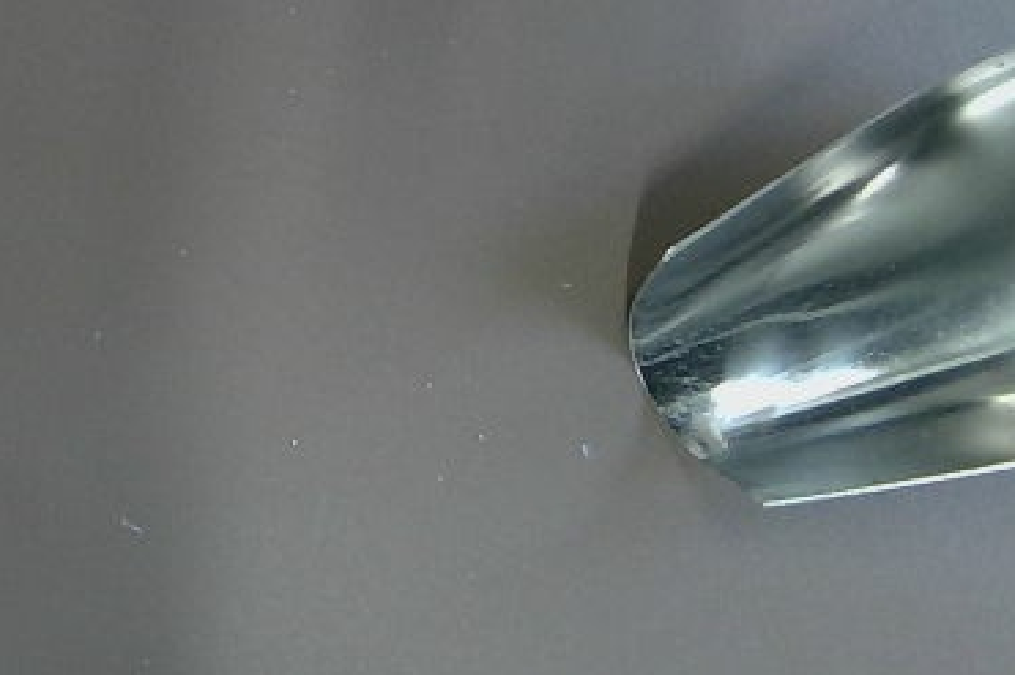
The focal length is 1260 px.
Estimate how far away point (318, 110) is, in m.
0.325
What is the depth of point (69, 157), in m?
0.323
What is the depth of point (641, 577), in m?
0.335
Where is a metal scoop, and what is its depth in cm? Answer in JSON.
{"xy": [953, 282], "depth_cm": 31.2}
